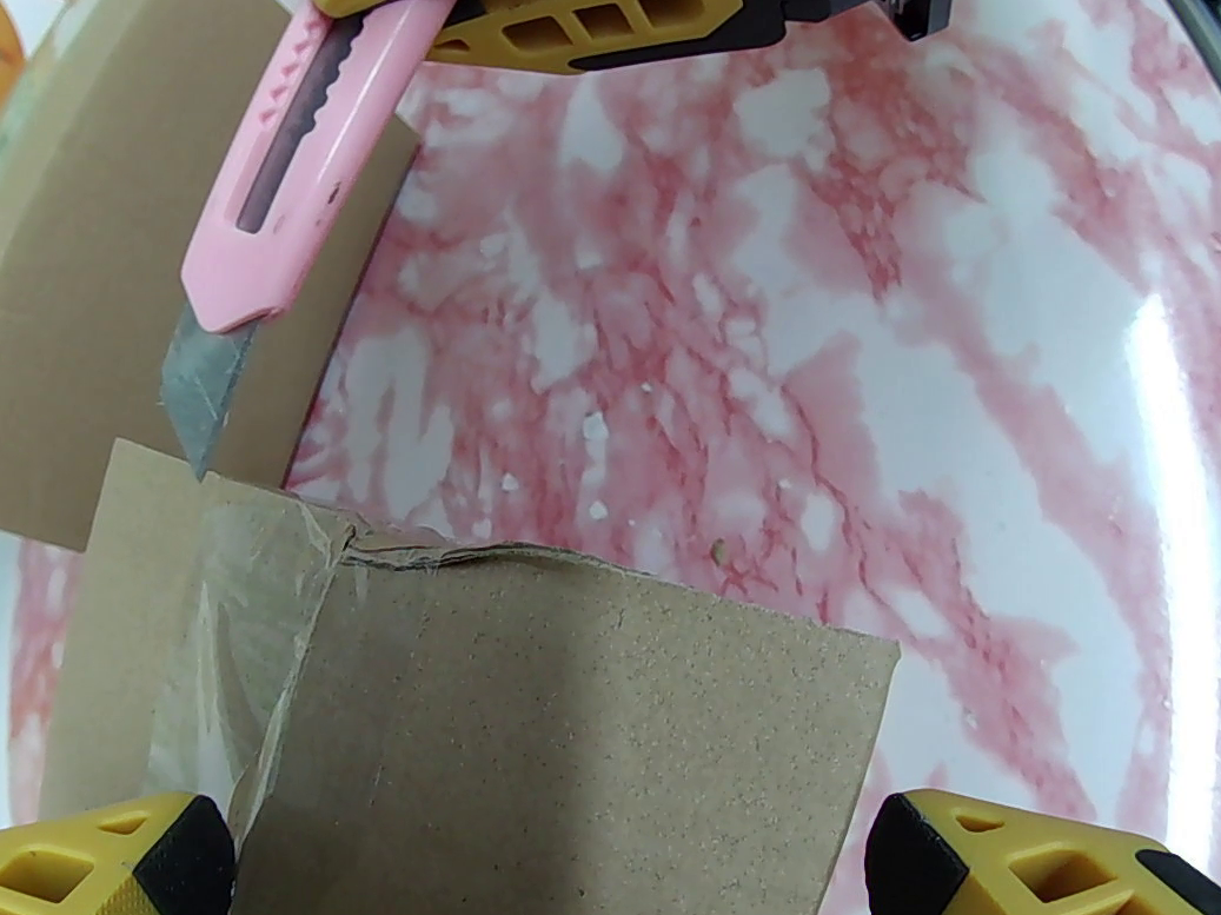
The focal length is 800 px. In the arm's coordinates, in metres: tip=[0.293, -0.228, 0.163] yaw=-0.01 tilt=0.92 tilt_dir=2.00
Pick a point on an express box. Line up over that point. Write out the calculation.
Express box: at (566, 780)
Going straight down, the gripper lands at: (503, 822)
Gap right in the image ≈ 0.012 m
Gap up in the image ≈ 0.006 m
Image right, in the arm's axes = (cos(yaw), sin(yaw)) = (cos(-0.01), sin(-0.01)) = (1.000, -0.010)
Image up, in the arm's axes = (-sin(yaw), cos(yaw)) = (0.010, 1.000)
Move = gap right * image right + gap up * image up = 0.012 * (1.000, -0.010) + 0.006 * (0.010, 1.000) = (0.012, 0.006) m
New position = tip + move = (0.293, -0.228) + (0.012, 0.006) = (0.305, -0.222) m
Length of the move = sqrt(0.012^2 + 0.006^2) = 0.013 m
Lined up to begin with (within 0.02 m)? 0.013 < 0.02, so yes
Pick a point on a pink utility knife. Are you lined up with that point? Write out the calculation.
Pink utility knife: at (306, 168)
Going straight down, the gripper lands at: (503, 822)
Gap right in the image ≈ -0.020 m
Gap up in the image ≈ 0.090 m
Image right, in the arm's axes = (cos(yaw), sin(yaw)) = (cos(-0.01), sin(-0.01)) = (1.000, -0.010)
Image up, in the arm's axes = (-sin(yaw), cos(yaw)) = (0.010, 1.000)
Move = gap right * image right + gap up * image up = -0.020 * (1.000, -0.010) + 0.090 * (0.010, 1.000) = (-0.019, 0.090) m
New position = tip + move = (0.293, -0.228) + (-0.019, 0.090) = (0.274, -0.138) m
Length of the move = sqrt((-0.019)^2 + 0.090^2) = 0.092 m
Lined up (within 0.02 m)? 0.092 >= 0.02, so no
